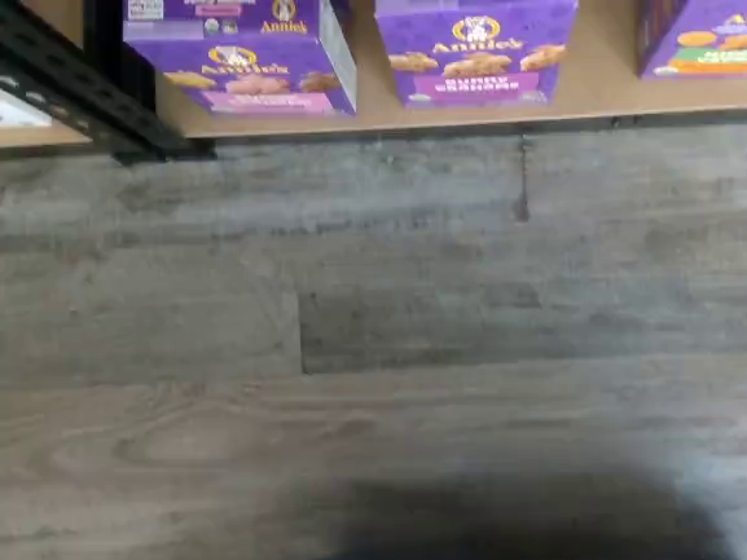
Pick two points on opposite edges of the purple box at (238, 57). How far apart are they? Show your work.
True size: about 17.0 cm
Opposite edges: (145, 57), (351, 57)
Size in the image = 351 - 145 = 206 px
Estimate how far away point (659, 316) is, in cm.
77.6
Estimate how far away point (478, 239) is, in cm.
79.4
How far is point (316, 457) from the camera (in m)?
0.793
